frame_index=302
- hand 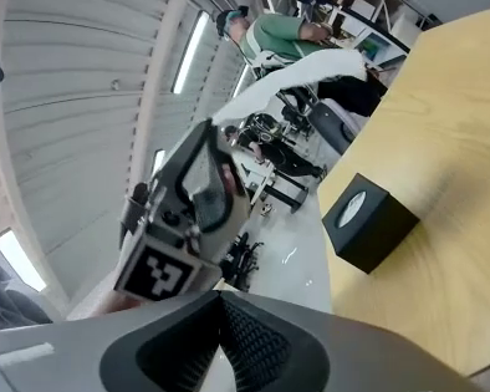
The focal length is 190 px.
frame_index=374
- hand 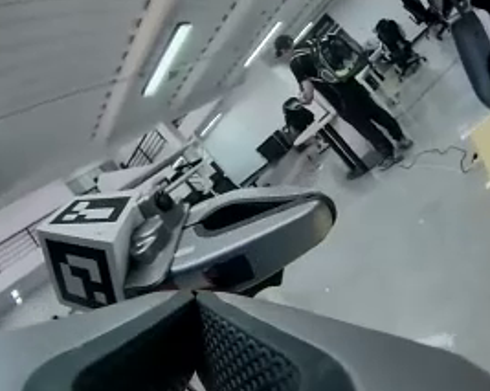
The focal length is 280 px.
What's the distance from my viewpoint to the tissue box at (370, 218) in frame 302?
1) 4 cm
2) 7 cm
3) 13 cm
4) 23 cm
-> 4
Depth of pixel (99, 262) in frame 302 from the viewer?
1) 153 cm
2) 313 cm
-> 2
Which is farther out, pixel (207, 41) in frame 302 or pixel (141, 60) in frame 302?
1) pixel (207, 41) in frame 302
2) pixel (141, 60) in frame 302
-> 1
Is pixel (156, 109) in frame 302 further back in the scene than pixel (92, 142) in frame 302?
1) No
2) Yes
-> 2
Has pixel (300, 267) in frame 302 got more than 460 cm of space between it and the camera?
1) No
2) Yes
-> 1
